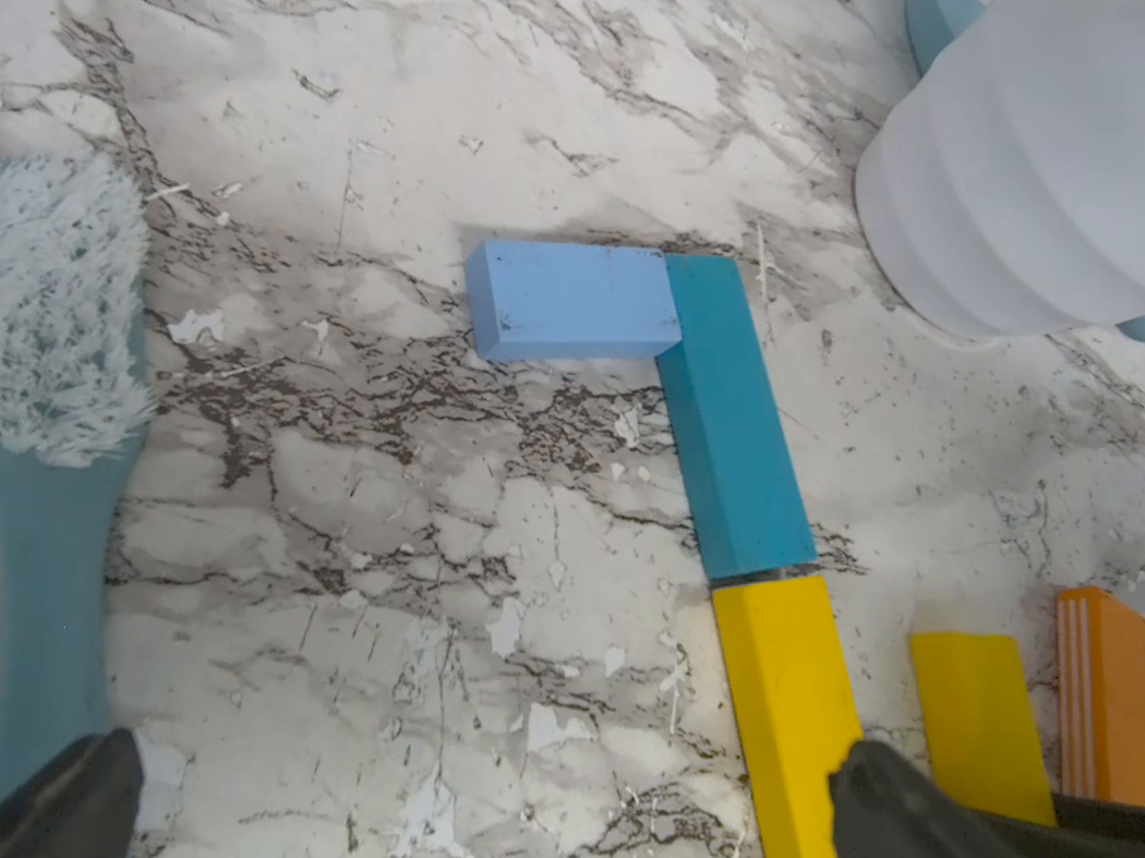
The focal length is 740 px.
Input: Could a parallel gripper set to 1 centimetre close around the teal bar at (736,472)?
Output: nope
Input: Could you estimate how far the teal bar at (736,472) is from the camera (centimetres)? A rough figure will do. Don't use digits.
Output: twenty-one centimetres
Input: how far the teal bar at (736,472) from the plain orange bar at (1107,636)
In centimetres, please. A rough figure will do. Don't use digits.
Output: fifteen centimetres
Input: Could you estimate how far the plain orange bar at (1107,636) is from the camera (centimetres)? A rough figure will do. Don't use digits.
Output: twenty-four centimetres
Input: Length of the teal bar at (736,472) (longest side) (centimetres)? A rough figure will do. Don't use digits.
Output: nine centimetres
